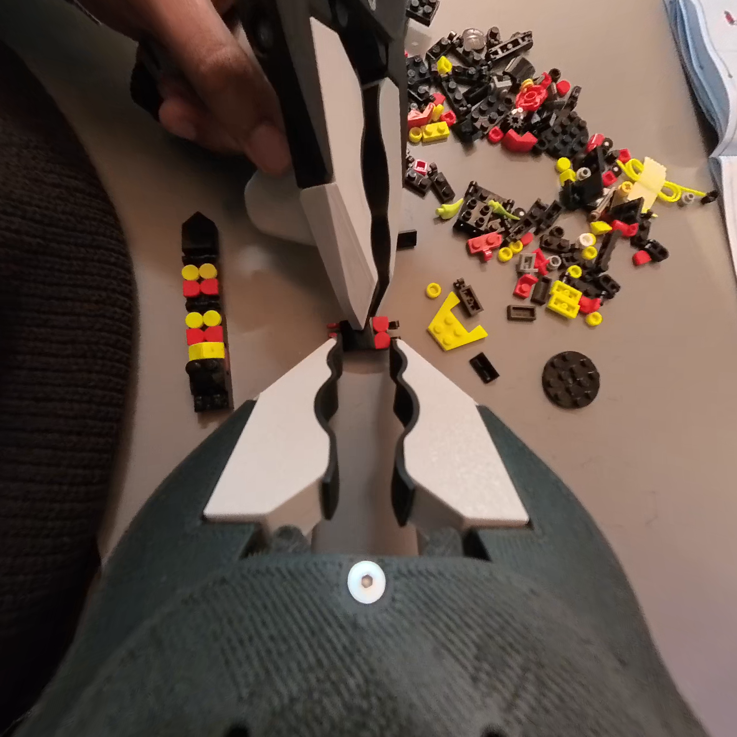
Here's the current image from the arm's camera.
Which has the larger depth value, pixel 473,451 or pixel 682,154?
pixel 682,154
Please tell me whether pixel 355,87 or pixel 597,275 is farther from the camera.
pixel 597,275
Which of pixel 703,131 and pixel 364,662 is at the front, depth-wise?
pixel 364,662
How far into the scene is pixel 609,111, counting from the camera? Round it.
0.20m
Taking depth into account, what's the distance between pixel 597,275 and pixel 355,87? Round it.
0.16m
